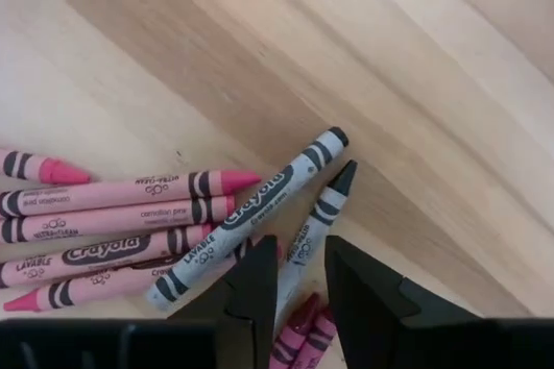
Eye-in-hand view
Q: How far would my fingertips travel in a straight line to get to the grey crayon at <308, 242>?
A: Around 0.4 cm, I'd say.
